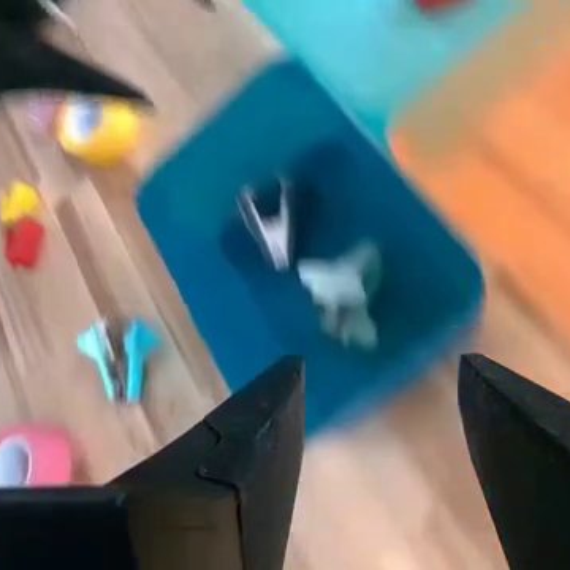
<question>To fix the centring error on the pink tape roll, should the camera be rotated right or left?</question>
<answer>left</answer>
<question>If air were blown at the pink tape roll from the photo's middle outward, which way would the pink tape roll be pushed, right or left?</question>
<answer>left</answer>
